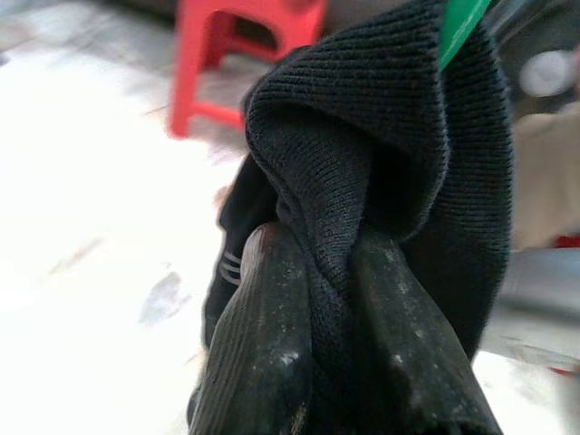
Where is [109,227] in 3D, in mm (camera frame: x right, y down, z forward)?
(-386, 20, 771)

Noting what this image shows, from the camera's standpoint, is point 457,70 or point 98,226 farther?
point 98,226

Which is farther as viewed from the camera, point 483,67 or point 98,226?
point 98,226

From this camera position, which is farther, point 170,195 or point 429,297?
point 170,195

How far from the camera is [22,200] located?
76.0 cm

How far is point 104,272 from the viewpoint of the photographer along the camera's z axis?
72.1 centimetres

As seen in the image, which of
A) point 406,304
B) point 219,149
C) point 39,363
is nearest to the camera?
point 406,304

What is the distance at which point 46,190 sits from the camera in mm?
781

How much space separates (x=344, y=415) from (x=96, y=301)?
73.9 cm

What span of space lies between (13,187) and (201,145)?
41.1 centimetres

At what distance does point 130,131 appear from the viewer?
35.29 inches

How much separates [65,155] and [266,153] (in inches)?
35.89

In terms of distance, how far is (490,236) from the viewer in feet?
0.268

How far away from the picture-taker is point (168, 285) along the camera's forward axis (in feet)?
2.441

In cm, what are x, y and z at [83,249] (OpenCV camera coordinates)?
(-41.9, 6.3, 73.5)

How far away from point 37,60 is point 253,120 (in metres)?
1.117

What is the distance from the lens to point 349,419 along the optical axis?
65 mm

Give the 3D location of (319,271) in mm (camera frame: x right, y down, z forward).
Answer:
(5, 10, 72)

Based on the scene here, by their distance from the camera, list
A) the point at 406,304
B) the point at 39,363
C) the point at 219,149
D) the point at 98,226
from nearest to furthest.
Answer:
1. the point at 406,304
2. the point at 39,363
3. the point at 98,226
4. the point at 219,149

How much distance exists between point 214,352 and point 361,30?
0.060 meters

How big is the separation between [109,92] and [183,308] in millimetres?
593

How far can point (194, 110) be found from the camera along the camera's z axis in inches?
33.81

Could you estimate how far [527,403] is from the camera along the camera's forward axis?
0.869 meters
